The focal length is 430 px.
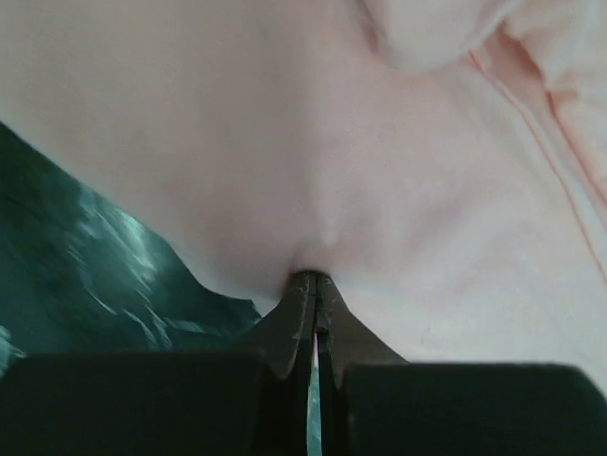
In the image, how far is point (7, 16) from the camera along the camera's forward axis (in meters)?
0.11

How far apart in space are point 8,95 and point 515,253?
169 millimetres

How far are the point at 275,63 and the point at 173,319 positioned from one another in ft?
0.30

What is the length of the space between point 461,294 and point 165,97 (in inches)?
4.79

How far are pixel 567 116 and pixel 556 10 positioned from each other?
3.4cm

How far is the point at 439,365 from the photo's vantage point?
34mm

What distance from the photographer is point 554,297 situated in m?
0.16

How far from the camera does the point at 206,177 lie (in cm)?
13.4

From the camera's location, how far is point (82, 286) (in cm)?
14.2

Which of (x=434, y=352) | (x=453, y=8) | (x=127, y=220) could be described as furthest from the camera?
(x=434, y=352)

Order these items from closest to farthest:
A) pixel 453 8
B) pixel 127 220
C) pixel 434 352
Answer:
pixel 453 8
pixel 127 220
pixel 434 352

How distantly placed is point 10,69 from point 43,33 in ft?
0.04

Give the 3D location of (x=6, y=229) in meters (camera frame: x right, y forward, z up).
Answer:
(-0.089, 0.131, -0.001)

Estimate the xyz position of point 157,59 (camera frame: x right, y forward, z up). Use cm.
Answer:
(-4.1, 12.2, 4.7)

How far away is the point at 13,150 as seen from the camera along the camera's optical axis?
0.405 ft

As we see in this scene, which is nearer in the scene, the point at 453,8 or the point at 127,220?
the point at 453,8

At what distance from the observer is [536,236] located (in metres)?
0.15

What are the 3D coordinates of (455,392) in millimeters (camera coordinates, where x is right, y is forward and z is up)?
(12, 32, -13)

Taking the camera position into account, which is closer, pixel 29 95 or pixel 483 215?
pixel 29 95

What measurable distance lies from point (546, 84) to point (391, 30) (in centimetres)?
5.6

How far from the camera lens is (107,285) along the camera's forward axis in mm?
143

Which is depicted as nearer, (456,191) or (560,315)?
(456,191)

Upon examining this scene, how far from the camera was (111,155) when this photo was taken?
128 mm
